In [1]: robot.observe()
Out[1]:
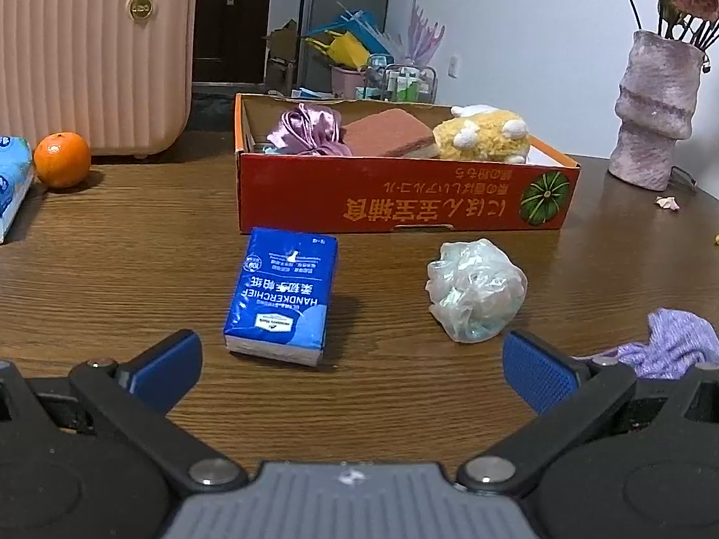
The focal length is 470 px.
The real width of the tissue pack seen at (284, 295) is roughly 5.4 cm.
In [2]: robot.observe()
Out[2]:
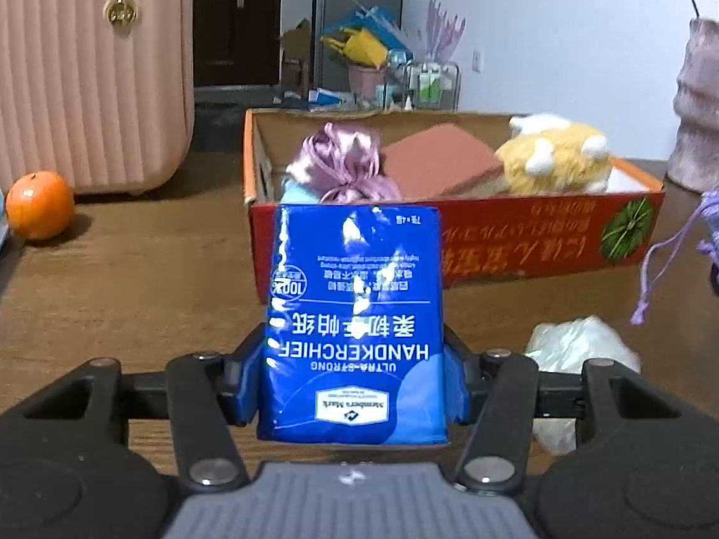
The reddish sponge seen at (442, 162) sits 32.5 cm from the camera.
